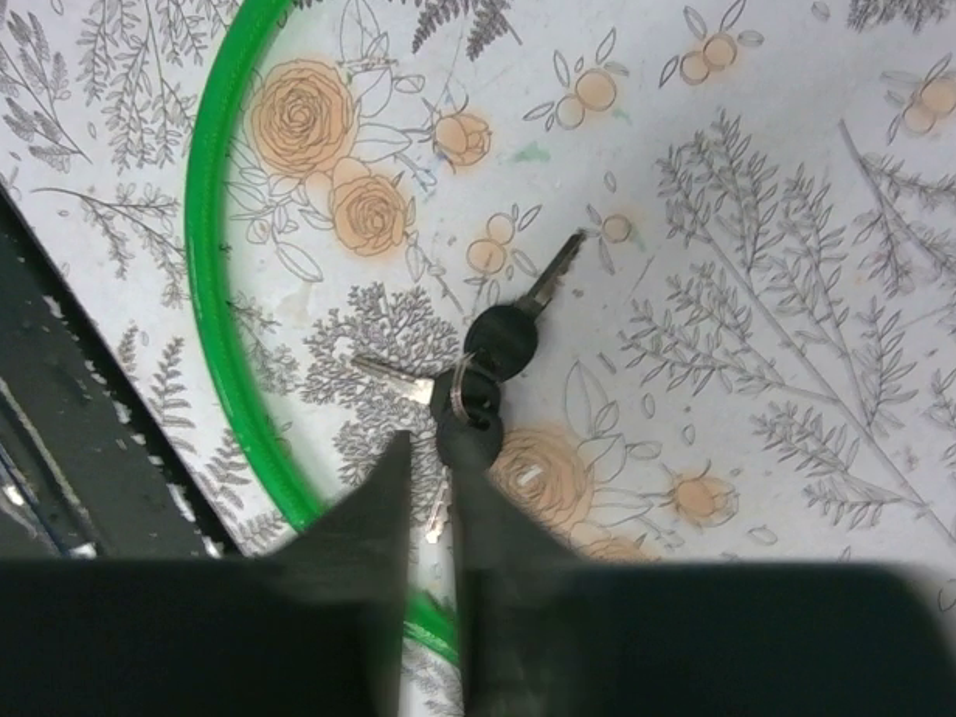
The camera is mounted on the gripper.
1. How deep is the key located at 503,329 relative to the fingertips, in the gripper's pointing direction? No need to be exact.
~6cm
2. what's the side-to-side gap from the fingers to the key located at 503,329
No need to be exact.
2cm to the right
